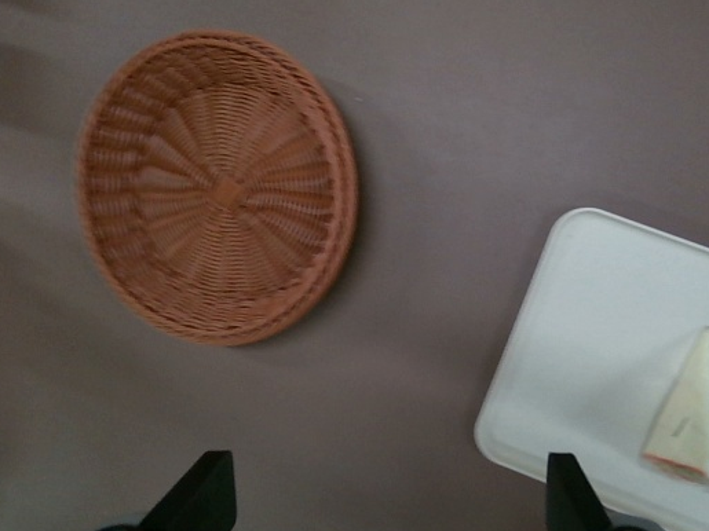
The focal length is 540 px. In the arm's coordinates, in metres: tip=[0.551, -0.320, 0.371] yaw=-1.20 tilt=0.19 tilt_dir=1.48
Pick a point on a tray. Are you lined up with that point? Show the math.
Tray: at (595, 337)
Spot straight below the gripper: (483, 309)
Gap right in the picture ≈ 0.107 m
Gap up in the picture ≈ -0.026 m
Picture right, in the arm's axes = (cos(yaw), sin(yaw)) = (cos(-1.20), sin(-1.20)) = (0.362, -0.932)
Picture up, in the arm's axes = (-sin(yaw), cos(yaw)) = (0.932, 0.362)
Move = gap right * picture right + gap up * picture up = 0.107 * (0.362, -0.932) + (-0.026) * (0.932, 0.362) = (0.015, -0.109) m
New position = tip + move = (0.551, -0.320) + (0.015, -0.109) = (0.566, -0.429) m
Length of the move = sqrt(0.015^2 + (-0.109)^2) = 0.110 m
Lined up (within 0.02 m)? 0.110 >= 0.02, so no
